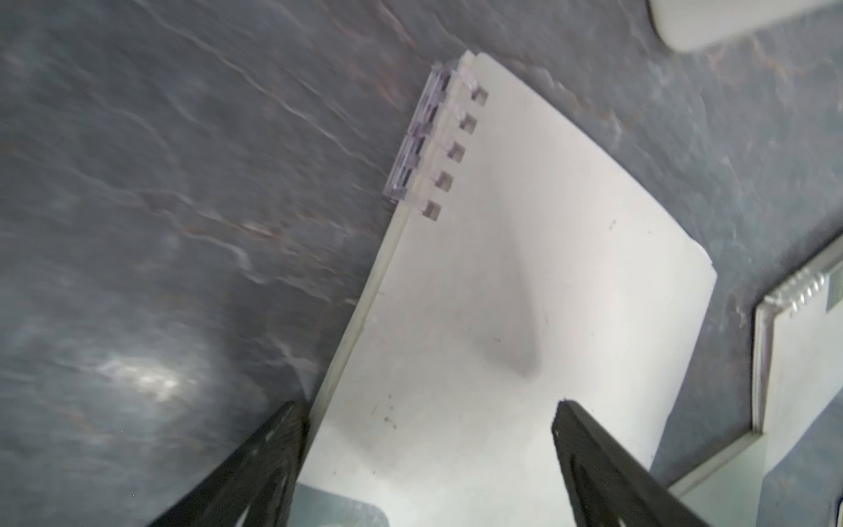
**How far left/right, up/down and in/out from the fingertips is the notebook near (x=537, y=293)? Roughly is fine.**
right 2 in / up 1 in / forward 1 in

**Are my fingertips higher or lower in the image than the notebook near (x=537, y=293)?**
lower

